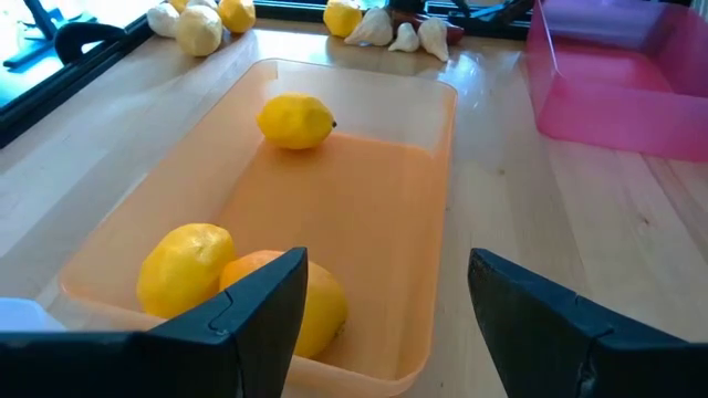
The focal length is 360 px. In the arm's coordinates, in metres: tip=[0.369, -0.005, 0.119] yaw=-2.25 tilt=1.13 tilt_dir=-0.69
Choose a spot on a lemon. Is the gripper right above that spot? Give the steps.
Lemon: pixel (188, 259)
Where the gripper would land: (371, 395)
Offset right in the image ≈ -0.103 m
Offset up in the image ≈ 0.054 m
Image right, in the arm's axes = (cos(yaw), sin(yaw)) = (cos(-2.25), sin(-2.25)) = (-0.628, -0.778)
Image up, in the arm's axes = (-sin(yaw), cos(yaw)) = (0.778, -0.628)
Move = offset right · image right + offset up · image up = -0.103 · (-0.628, -0.778) + 0.054 · (0.778, -0.628) = (0.107, 0.046) m
New position = tip + move = (0.369, -0.005) + (0.107, 0.046) = (0.476, 0.041) m
Distance to move = √(0.107² + 0.046²) = 0.116 m
Lined up (within 0.02 m)? 0.116 ≥ 0.02, so no
